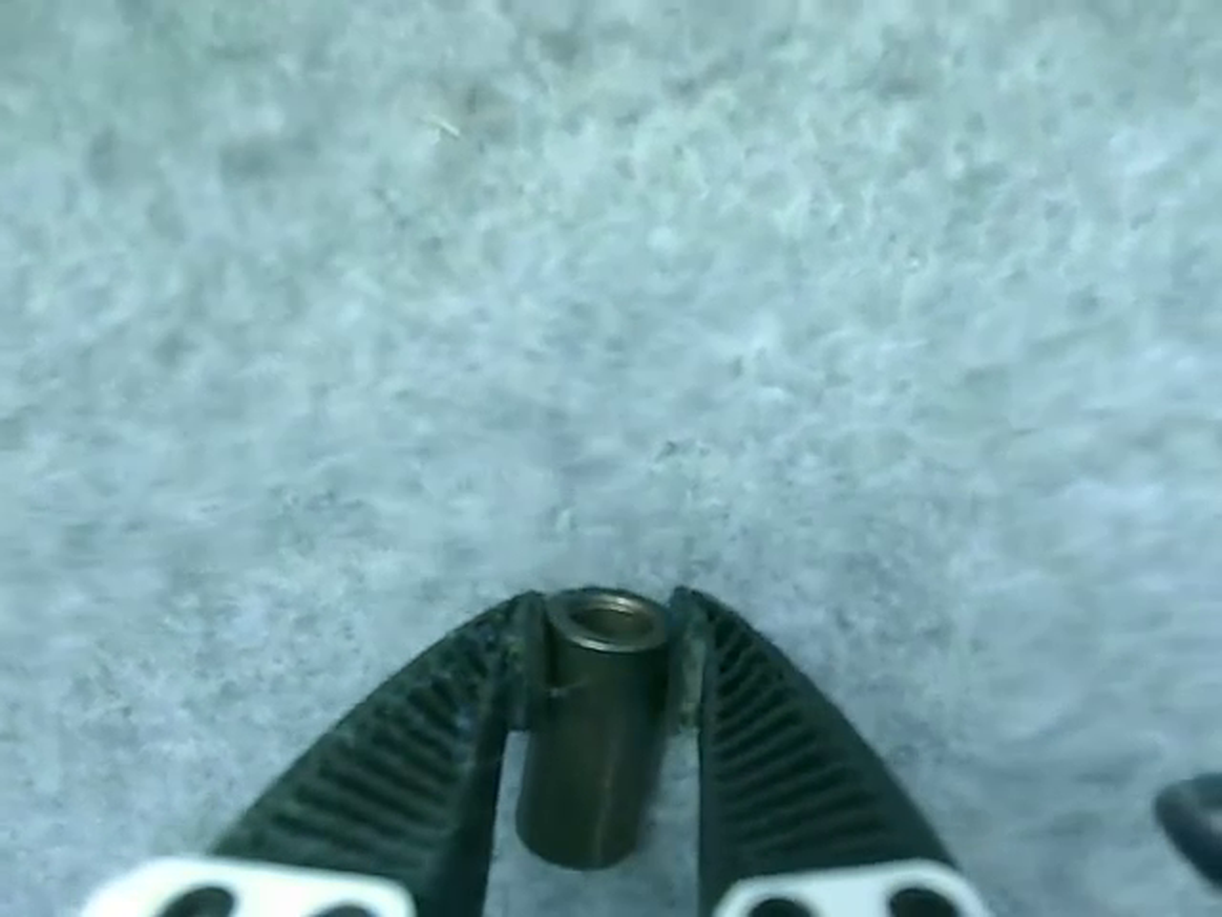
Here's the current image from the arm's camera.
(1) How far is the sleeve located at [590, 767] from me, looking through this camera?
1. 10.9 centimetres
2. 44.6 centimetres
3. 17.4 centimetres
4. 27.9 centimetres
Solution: 1
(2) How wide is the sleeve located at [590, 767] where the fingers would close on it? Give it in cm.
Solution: 1.9 centimetres
